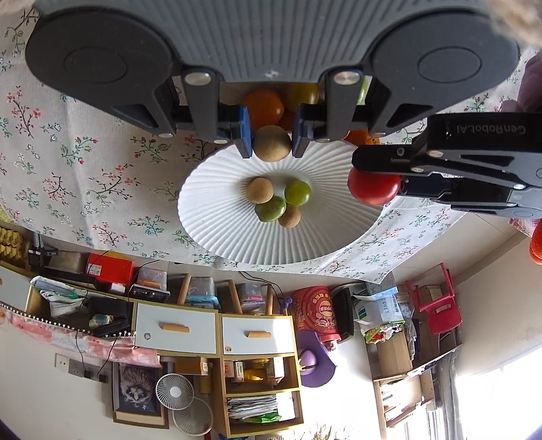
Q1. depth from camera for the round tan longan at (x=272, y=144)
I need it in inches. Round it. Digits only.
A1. 5

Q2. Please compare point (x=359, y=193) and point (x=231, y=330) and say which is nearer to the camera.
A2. point (x=359, y=193)

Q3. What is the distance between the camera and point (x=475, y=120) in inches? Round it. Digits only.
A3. 3

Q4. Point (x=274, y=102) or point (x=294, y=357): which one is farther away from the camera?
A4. point (x=294, y=357)

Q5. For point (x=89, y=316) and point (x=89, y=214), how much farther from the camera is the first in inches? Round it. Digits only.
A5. 20

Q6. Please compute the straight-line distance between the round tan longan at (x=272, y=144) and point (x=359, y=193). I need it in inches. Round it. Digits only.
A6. 3

